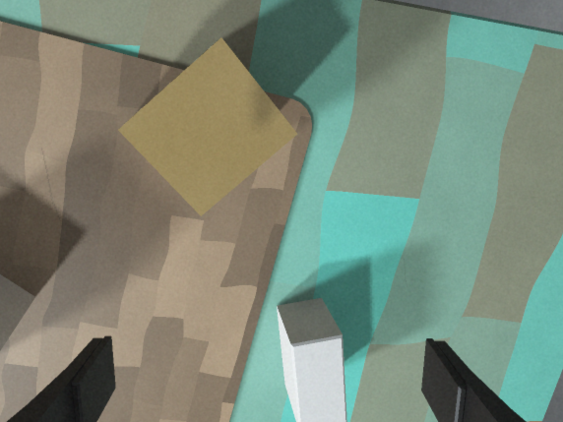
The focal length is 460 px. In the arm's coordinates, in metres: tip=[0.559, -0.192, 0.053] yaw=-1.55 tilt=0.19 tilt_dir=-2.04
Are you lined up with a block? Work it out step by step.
Block: pixel (209, 128)
Going straight down, the gripper lands at: (226, 206)
Error right in the picture ≈ -0.011 m
Error up in the picture ≈ 0.051 m
Picture right, in the arm's axes = (cos(yaw), sin(yaw)) = (cos(-1.55), sin(-1.55)) = (0.021, -1.000)
Picture up, in the arm's axes = (-sin(yaw), cos(yaw)) = (1.000, 0.021)
Move = error right · picture right + error up · picture up = -0.011 · (0.021, -1.000) + 0.051 · (1.000, 0.021) = (0.051, 0.012) m
New position = tip + move = (0.559, -0.192) + (0.051, 0.012) = (0.610, -0.180) m
Length of the move = √(0.051² + 0.012²) = 0.052 m
Lined up (within 0.02 m)? 0.052 ≥ 0.02, so no
